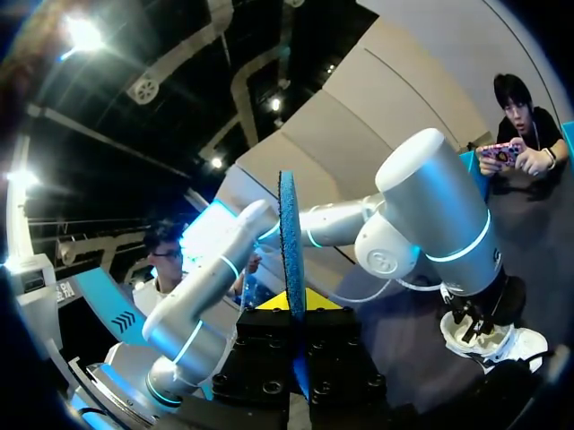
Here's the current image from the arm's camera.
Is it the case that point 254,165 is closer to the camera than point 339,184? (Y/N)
Y
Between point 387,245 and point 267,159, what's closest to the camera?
point 387,245
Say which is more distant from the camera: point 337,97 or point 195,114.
point 195,114
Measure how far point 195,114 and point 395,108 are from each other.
about 4.26 meters
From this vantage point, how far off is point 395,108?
about 1.73 meters
